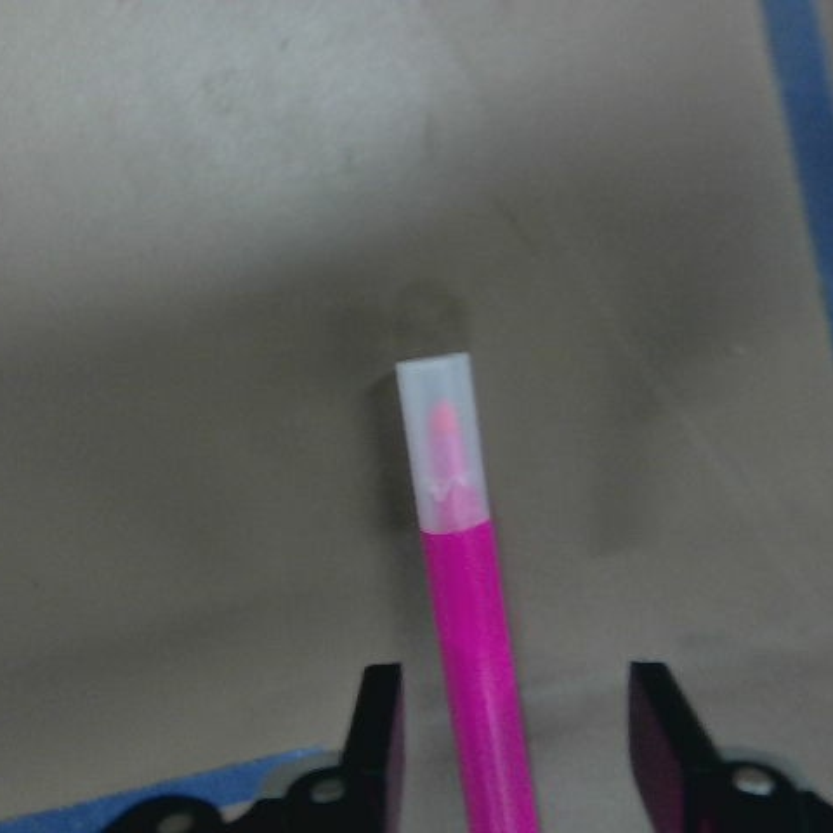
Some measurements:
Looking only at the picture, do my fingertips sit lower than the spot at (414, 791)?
No

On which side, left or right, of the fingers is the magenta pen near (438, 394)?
Left

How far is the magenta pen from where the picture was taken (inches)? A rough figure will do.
7 in

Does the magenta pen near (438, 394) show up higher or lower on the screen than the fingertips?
Higher

